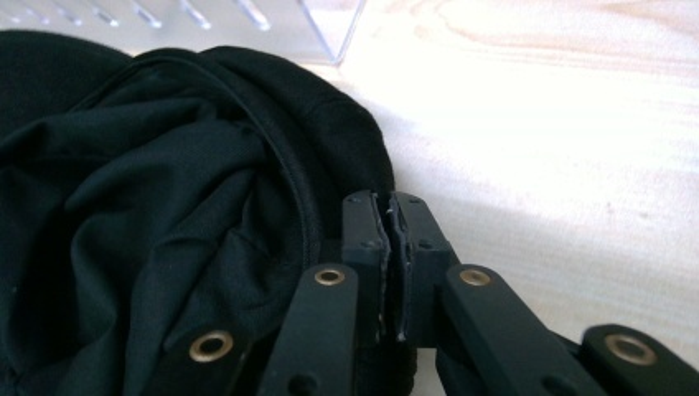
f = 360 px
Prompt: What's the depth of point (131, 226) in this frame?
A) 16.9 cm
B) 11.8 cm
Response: A

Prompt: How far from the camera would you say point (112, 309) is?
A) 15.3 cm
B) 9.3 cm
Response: A

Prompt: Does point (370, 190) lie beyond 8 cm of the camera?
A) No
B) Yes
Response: B

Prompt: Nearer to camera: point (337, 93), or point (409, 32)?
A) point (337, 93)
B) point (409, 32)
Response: A

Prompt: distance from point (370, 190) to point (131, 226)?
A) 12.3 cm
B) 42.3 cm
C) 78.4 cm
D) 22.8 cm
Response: A

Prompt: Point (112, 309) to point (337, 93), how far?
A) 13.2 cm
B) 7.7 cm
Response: A

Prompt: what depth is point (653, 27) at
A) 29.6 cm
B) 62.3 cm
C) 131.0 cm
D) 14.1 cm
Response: D

